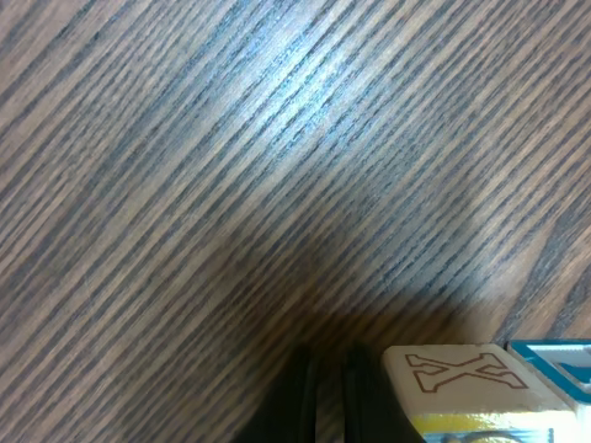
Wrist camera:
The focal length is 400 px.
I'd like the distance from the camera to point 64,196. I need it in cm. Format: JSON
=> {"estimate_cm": 9.8}
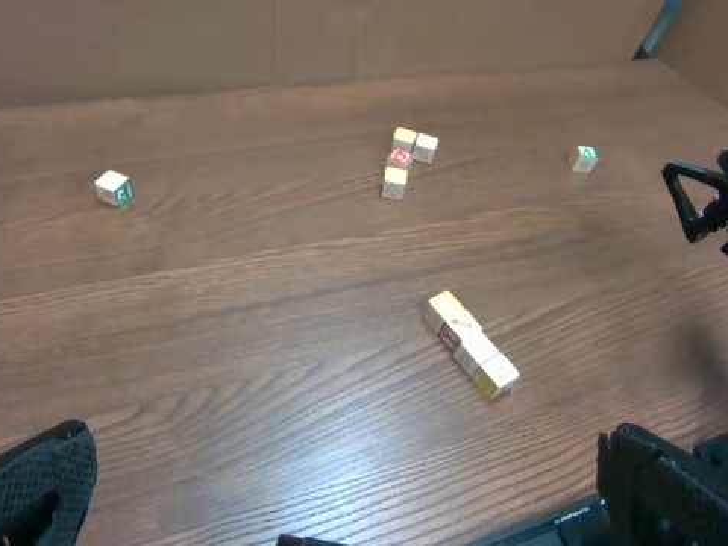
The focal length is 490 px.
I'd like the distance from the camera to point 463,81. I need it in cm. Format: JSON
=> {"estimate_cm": 93.9}
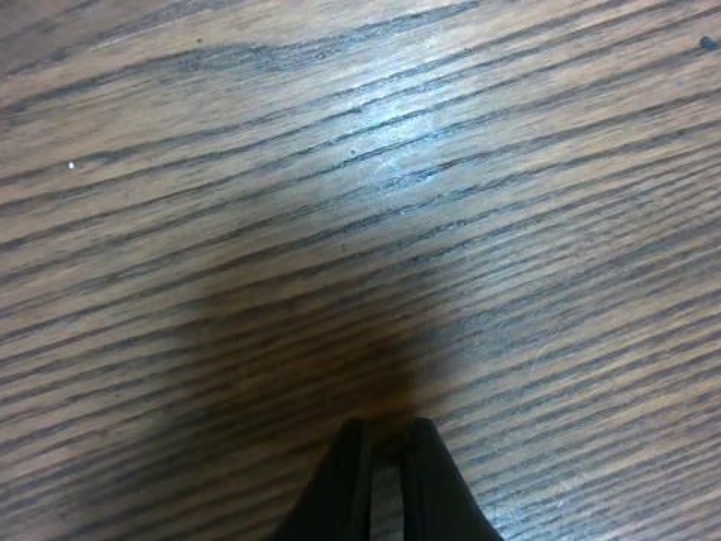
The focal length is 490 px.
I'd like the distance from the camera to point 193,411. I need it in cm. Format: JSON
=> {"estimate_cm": 9.5}
